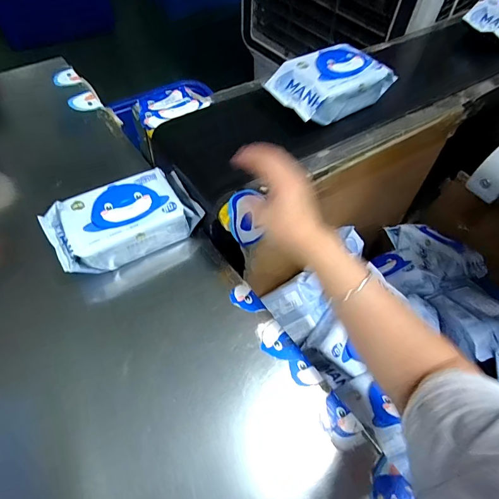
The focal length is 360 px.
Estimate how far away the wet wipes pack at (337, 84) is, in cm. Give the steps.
Edges: (263, 86), (396, 76)
True size ≈ 23.0 cm
Size in the image = sqrt((396 - 263)^2 + (86 - 76)^2) = 133 px
Depth = focal length * true size / size in the image = 360 * 23.0 / 133 = 62.3 cm
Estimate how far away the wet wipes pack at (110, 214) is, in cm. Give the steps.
Edges: (54, 251), (197, 203)
True size ≈ 22.6 cm
Size in the image = sqrt((197 - 54)^2 + (251 - 203)^2) = 151 px
Depth = focal length * true size / size in the image = 360 * 22.6 / 151 = 53.9 cm
